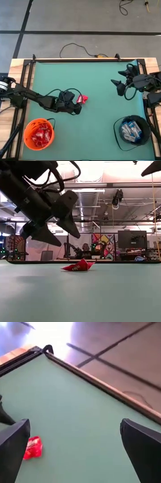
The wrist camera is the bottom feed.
tool tip to the red candy at 33,447 along axis (centimetres)	25
shift to point the fingers at the red candy at 33,447 (centimetres; use signs: + is right and up)	(-10, -21)
